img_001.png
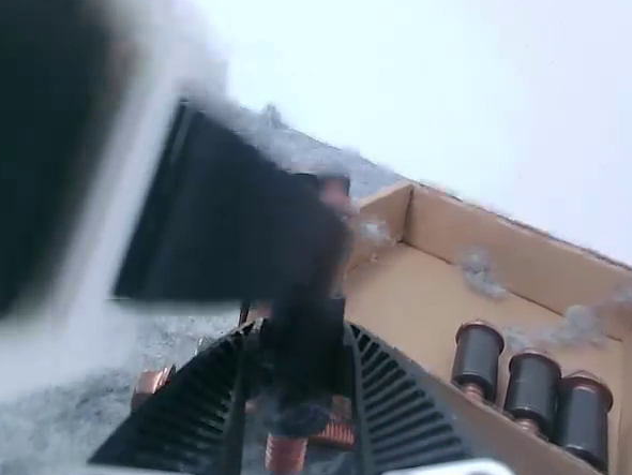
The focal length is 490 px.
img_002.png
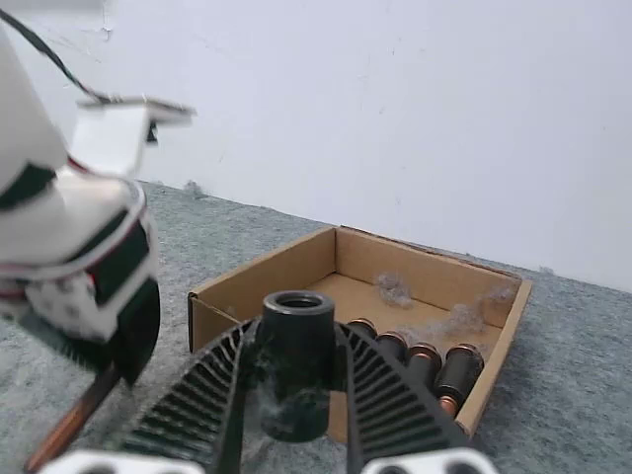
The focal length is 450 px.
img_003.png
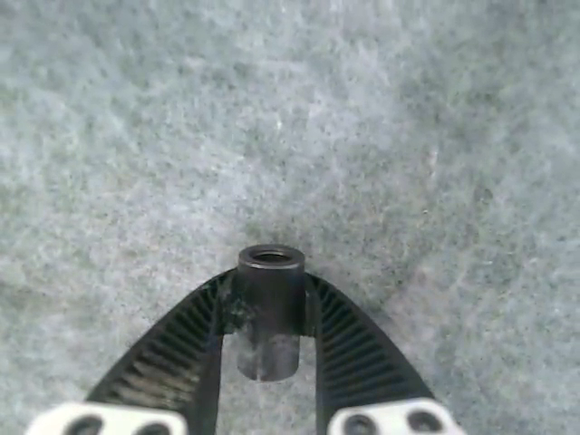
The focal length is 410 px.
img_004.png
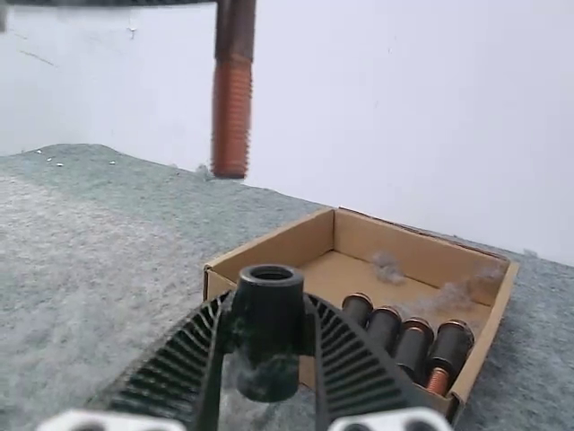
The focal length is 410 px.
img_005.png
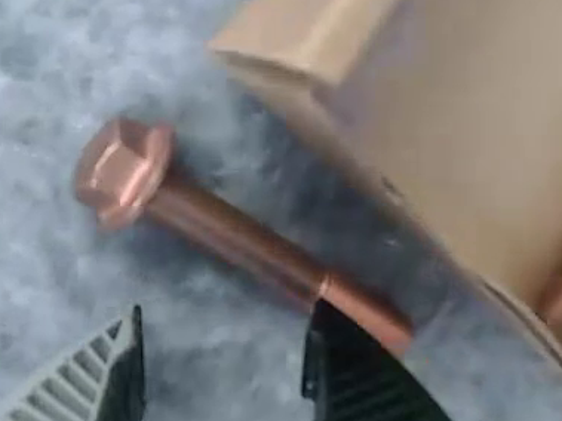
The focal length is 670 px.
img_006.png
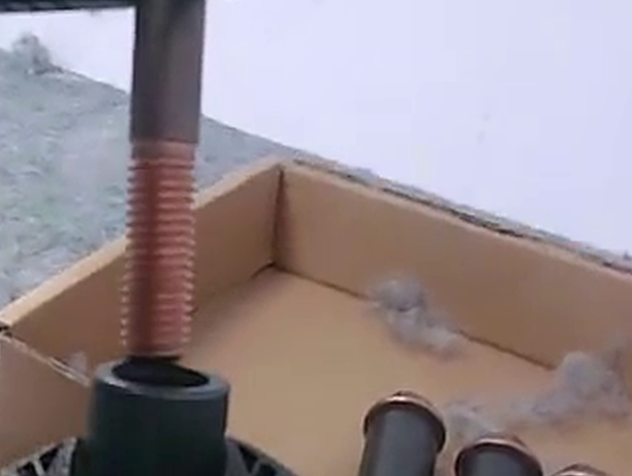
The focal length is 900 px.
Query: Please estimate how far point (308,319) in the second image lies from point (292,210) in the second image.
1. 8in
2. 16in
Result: 2. 16in
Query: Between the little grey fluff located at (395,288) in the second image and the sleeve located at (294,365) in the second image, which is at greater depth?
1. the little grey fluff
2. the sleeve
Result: 1. the little grey fluff
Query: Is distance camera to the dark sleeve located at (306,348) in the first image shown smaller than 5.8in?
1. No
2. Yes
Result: 2. Yes
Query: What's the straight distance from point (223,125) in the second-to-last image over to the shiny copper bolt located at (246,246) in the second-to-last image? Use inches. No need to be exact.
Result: 1in
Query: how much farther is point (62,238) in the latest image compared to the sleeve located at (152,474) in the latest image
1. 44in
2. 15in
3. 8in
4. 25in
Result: 3. 8in
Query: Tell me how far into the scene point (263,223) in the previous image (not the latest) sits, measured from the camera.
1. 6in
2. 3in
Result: 1. 6in
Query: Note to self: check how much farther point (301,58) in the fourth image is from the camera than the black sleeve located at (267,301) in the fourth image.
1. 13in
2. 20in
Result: 1. 13in
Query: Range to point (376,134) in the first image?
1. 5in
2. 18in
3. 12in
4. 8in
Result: 2. 18in
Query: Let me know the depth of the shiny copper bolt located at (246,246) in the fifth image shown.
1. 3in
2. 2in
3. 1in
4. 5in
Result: 4. 5in
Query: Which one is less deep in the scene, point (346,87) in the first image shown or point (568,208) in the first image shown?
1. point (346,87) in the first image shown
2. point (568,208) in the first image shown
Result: 2. point (568,208) in the first image shown
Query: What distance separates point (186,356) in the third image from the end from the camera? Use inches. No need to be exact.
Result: 4in
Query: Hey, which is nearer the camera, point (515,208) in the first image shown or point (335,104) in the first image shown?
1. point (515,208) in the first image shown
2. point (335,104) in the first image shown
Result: 1. point (515,208) in the first image shown
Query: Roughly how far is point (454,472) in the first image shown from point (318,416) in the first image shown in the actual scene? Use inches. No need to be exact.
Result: 2in
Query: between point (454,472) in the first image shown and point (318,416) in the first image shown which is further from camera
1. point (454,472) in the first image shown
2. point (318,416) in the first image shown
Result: 2. point (318,416) in the first image shown
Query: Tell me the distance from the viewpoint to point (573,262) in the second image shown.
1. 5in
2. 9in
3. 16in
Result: 3. 16in
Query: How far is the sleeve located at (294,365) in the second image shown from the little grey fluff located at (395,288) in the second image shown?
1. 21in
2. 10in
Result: 2. 10in
